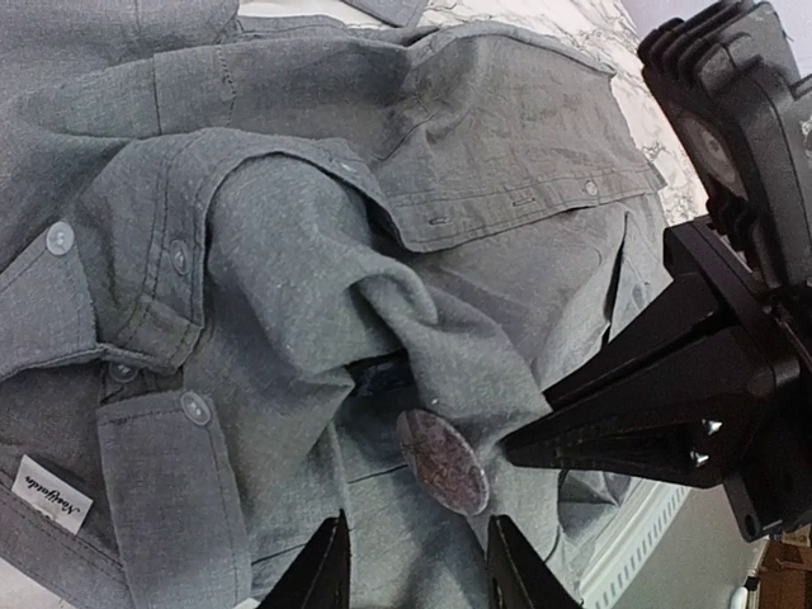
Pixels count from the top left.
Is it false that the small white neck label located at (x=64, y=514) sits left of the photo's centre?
no

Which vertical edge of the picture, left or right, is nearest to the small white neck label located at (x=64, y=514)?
left

